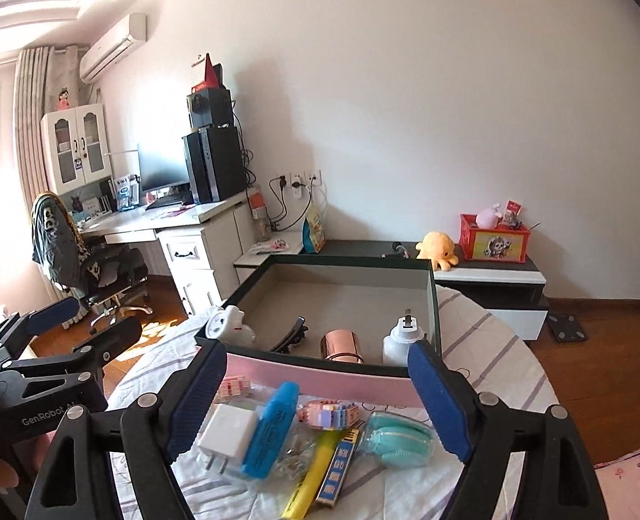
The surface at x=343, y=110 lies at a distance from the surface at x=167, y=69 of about 1.26 metres.
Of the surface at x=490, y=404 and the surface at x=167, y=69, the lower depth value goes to the surface at x=490, y=404.
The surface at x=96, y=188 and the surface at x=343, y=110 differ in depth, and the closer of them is the surface at x=343, y=110.
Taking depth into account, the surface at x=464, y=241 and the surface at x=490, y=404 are 1.30 metres apart.
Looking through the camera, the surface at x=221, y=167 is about 1.24 metres away.
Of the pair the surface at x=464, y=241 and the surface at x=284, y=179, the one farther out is the surface at x=284, y=179.
